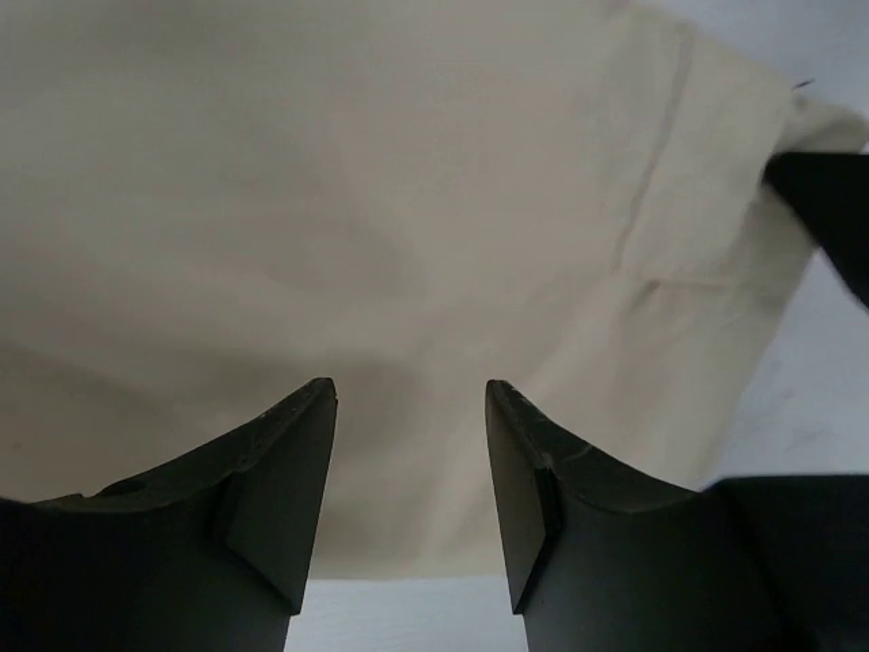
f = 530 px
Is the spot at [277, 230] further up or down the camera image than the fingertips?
up

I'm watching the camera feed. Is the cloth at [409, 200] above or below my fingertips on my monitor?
above

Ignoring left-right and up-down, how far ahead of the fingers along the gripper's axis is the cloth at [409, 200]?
0.070m

